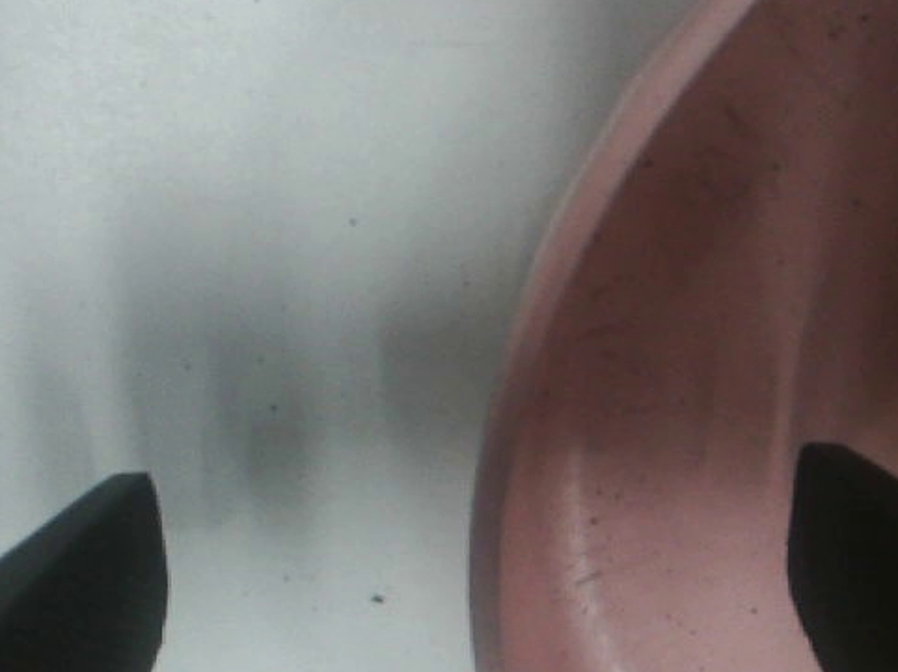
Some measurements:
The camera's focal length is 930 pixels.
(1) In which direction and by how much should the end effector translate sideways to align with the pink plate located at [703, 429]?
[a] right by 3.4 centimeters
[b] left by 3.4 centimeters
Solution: a
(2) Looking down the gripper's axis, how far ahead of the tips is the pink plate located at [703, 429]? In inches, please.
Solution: 0.5 inches
